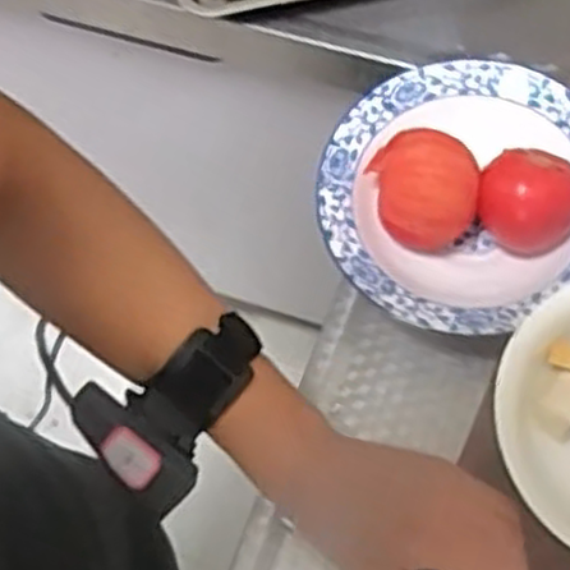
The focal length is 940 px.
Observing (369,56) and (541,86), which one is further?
(369,56)

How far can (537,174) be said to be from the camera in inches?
20.54

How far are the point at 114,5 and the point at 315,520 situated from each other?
1.425ft

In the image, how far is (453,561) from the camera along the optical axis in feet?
1.36

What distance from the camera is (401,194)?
52.5cm

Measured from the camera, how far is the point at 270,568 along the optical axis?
2.628 feet

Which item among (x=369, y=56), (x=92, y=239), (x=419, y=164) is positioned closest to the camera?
(x=92, y=239)

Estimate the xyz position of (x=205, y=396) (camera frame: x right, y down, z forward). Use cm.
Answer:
(-3.7, 5.3, 45.7)

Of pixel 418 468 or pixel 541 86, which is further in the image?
pixel 541 86

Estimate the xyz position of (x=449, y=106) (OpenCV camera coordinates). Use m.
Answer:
(0.103, -0.112, 0.583)

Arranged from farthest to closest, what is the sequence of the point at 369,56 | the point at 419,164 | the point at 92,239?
the point at 369,56
the point at 419,164
the point at 92,239

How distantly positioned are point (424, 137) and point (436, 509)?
0.21m

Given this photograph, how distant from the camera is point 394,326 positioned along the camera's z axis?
0.57 meters

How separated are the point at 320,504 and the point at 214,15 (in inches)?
14.50

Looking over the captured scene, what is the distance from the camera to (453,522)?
0.42 m

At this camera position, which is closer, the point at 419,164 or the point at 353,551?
the point at 353,551

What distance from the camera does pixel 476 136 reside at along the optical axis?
580 mm

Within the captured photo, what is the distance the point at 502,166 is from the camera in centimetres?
52.9

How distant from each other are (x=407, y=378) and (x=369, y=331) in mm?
37

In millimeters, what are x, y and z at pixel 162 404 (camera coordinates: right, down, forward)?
(-58, 57, 463)

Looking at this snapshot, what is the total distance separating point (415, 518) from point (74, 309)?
185mm

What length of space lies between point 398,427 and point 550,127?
0.20m

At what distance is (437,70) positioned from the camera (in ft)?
1.90
